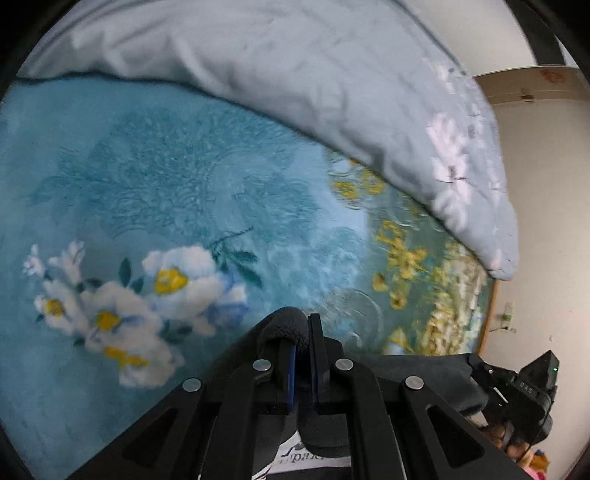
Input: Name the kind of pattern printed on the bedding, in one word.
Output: Floral
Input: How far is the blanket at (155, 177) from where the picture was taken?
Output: 174mm
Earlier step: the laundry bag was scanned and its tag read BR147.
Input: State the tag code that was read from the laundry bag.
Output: BR147
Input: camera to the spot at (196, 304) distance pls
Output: 189mm
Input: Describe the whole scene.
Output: A bed is seen from above through a wide-angle camera, with a blue floral sheet or cover and a grey-blue quilt lying across the top. A black gripper reaches in from the bottom over some dark grey fabric. At the lower right, a hand is near another black device beside a pale floor or wall.
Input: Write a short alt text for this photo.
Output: A black gripper holds dark fabric over a bed with blue floral bedding.
